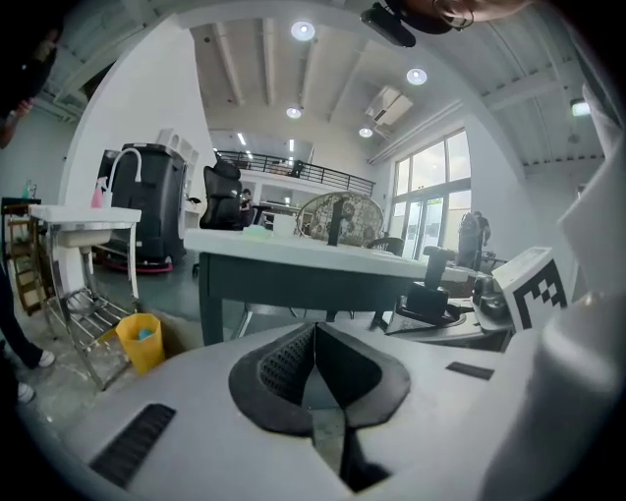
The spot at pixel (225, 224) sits 4 feet from the camera.
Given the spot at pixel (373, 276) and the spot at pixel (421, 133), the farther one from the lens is the spot at pixel (421, 133).
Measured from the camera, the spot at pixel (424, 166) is 13 feet away.
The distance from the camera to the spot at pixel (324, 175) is 19 feet.
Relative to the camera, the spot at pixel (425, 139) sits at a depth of 11 feet.
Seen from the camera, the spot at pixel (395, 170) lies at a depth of 17 feet.
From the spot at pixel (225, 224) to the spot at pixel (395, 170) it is 21 feet.
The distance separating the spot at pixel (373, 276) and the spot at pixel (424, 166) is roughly 20 feet.
